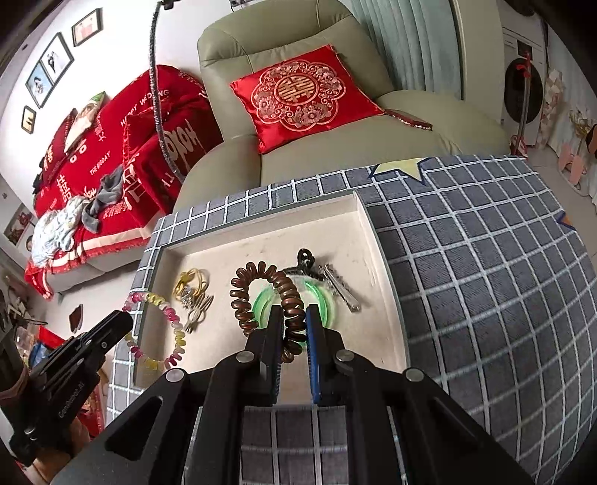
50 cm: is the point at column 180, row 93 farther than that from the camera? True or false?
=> true
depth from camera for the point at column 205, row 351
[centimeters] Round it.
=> 23 cm
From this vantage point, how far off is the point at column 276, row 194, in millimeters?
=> 346 mm
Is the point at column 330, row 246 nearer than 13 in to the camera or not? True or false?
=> true
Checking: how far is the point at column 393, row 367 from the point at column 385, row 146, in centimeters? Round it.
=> 49 cm
